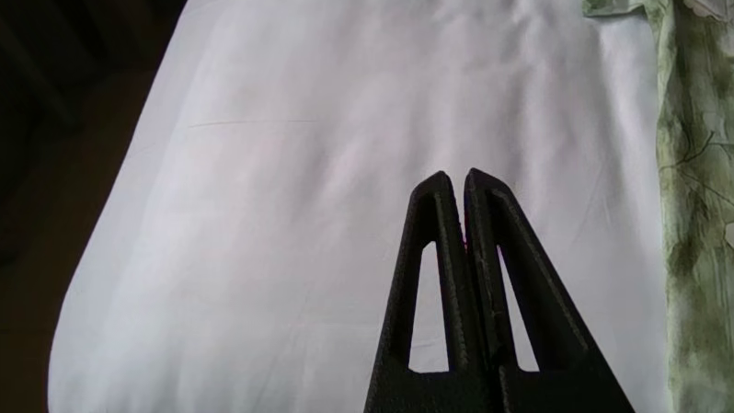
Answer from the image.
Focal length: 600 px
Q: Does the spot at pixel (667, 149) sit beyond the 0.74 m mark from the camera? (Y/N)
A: N
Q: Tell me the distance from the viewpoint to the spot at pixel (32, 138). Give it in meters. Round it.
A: around 1.31 m
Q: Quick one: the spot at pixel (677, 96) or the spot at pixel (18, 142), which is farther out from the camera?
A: the spot at pixel (18, 142)
